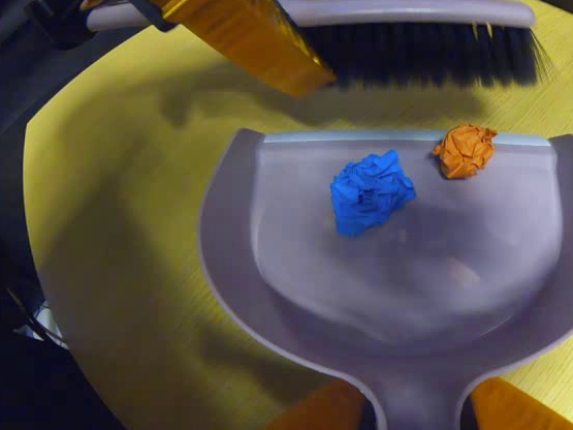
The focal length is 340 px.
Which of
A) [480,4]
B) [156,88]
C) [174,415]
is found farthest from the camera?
[156,88]

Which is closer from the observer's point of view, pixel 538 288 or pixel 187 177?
pixel 538 288

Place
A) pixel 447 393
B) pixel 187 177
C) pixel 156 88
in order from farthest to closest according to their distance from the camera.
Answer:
pixel 156 88, pixel 187 177, pixel 447 393

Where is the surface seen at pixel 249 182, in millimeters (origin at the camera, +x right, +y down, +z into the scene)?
(-24, -22, 205)

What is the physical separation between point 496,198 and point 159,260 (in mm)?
249

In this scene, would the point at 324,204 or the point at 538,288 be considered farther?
the point at 324,204

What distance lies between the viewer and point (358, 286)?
0.166 meters

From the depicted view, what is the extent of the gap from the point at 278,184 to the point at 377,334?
114 millimetres

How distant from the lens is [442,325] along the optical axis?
0.464 ft

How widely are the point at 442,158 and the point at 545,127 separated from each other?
0.429 ft

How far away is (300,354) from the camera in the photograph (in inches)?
5.01

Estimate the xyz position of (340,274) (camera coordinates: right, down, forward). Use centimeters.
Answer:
(2.8, 3.6, 17.2)

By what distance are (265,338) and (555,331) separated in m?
0.119

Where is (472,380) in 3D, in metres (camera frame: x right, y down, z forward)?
(0.062, 0.071, 0.093)

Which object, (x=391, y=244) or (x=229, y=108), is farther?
(x=229, y=108)

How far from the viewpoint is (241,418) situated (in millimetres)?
178

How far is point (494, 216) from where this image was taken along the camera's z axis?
152 millimetres

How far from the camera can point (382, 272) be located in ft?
0.541

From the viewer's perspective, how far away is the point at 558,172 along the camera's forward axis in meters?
0.140

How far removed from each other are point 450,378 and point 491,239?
91mm

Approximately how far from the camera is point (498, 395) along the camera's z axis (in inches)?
3.38

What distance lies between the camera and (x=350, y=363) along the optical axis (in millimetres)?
130

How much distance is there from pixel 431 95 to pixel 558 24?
0.927 ft
